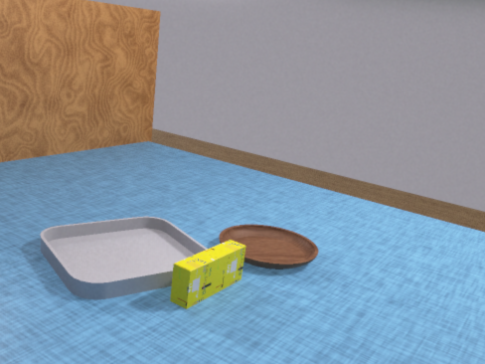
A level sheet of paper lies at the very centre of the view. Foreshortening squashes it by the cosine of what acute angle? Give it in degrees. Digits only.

75

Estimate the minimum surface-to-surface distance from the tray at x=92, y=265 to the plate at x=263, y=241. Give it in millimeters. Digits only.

31

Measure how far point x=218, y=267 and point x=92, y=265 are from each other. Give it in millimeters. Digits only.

160

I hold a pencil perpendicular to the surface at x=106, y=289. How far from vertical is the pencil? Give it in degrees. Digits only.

90

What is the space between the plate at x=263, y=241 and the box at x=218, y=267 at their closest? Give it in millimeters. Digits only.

29

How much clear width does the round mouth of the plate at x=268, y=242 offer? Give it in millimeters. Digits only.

131

